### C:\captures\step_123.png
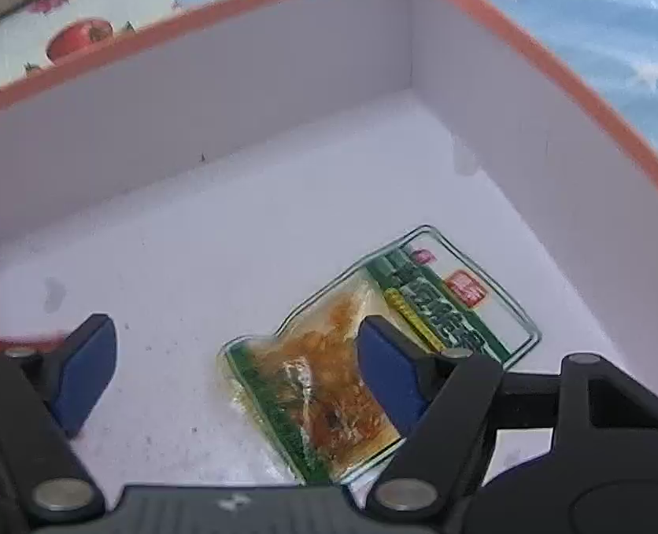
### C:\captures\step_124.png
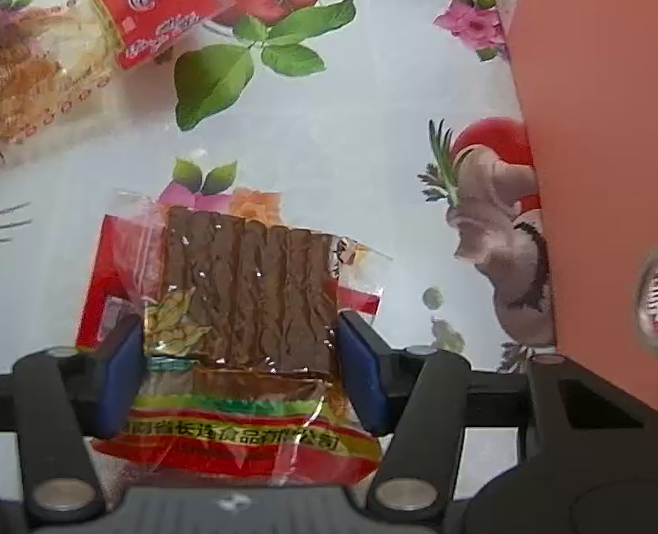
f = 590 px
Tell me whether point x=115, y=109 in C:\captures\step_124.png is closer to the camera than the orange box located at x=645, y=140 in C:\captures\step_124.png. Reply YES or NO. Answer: NO
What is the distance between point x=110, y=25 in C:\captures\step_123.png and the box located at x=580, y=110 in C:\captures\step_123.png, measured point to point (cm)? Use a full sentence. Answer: The actual distance between point x=110, y=25 in C:\captures\step_123.png and the box located at x=580, y=110 in C:\captures\step_123.png is close to 43.5 cm.
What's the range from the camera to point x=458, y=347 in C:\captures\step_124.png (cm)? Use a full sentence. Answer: Relative to the camera, point x=458, y=347 in C:\captures\step_124.png sits at a depth of 19.9 cm.
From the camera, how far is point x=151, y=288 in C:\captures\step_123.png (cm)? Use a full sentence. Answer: Measured from the camera, point x=151, y=288 in C:\captures\step_123.png is 34.2 cm away.
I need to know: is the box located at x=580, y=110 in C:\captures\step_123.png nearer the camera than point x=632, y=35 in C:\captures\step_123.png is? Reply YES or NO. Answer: YES
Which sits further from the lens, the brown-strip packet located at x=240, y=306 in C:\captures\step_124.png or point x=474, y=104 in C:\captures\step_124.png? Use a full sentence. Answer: Between the brown-strip packet located at x=240, y=306 in C:\captures\step_124.png and point x=474, y=104 in C:\captures\step_124.png, the one that lies farther from the camera is point x=474, y=104 in C:\captures\step_124.png.
